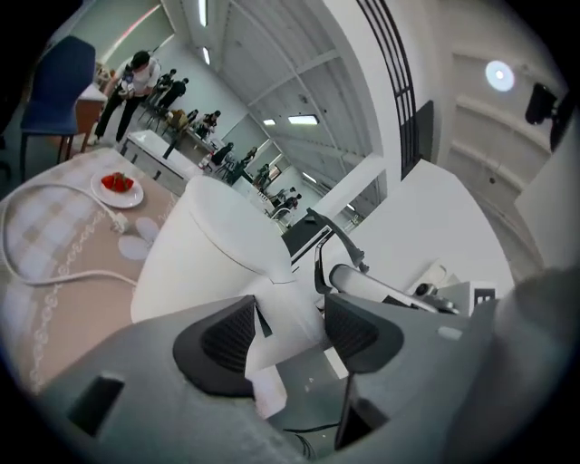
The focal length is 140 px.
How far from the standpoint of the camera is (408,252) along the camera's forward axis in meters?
1.73

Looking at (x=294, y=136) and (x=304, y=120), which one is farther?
(x=294, y=136)

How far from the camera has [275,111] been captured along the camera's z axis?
11.890 feet

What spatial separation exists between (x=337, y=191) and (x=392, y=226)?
123.3cm

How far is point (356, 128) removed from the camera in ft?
6.27

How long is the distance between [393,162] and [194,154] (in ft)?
13.43

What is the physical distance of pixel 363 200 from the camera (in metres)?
3.80

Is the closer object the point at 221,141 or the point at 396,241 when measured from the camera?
the point at 396,241

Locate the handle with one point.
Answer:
(285,313)

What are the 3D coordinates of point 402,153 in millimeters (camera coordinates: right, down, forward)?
(2218, -1495, 2046)

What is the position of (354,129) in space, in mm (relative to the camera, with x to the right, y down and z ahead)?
(1133, -1763, 1962)

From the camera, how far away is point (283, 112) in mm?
3373

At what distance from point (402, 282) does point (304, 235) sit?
1.70 m

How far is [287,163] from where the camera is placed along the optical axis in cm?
498.2

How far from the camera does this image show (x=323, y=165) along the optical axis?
14.572ft

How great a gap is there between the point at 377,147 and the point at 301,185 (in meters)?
3.55

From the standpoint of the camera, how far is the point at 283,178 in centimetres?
500.1

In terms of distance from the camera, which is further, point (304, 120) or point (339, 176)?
point (339, 176)
